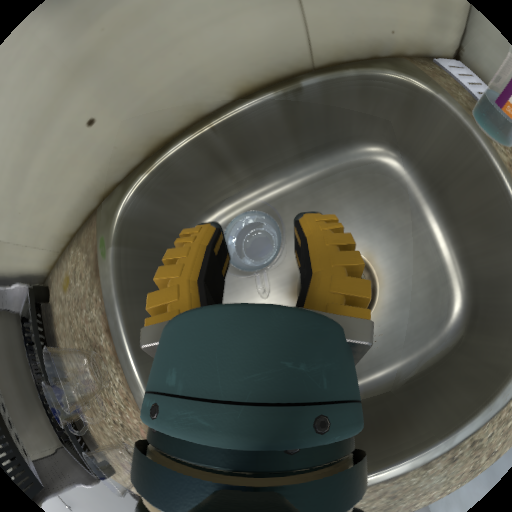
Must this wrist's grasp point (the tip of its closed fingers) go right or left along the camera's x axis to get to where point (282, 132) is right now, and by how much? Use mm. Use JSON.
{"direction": "right", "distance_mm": 29}

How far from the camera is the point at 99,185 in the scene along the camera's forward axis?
7.31 inches

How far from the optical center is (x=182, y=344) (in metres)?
0.042

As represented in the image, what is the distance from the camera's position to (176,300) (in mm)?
73

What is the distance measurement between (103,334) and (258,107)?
12.20 inches

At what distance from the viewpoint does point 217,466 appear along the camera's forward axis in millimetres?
21

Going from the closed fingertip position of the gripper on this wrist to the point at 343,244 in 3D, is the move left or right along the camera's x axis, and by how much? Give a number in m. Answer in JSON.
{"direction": "right", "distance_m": 0.037}

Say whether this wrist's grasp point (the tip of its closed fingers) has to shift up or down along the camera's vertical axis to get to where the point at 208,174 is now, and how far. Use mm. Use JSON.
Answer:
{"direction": "up", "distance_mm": 96}

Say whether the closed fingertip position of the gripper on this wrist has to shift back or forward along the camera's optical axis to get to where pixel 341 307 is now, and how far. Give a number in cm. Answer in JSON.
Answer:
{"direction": "back", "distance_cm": 5.8}

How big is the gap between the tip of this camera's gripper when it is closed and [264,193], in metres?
0.189

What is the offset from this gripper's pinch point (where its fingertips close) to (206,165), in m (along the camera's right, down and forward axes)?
(-0.061, -0.102, 0.096)

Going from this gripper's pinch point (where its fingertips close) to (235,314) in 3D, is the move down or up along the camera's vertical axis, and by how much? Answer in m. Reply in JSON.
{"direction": "down", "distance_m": 0.018}

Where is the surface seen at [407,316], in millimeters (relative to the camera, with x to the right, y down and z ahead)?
(204, 81, 206)

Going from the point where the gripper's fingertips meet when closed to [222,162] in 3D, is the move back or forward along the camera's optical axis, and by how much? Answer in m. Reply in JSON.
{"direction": "forward", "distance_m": 0.101}

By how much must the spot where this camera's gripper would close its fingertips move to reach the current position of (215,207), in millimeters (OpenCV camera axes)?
(-63, -69, 174)

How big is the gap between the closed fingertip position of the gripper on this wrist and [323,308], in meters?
0.064

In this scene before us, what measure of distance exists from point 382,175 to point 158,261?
1.135 feet

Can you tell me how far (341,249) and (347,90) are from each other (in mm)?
203

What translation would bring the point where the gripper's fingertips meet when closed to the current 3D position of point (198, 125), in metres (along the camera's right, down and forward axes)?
(-0.062, -0.130, 0.052)

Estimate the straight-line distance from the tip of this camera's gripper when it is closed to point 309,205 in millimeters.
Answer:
179
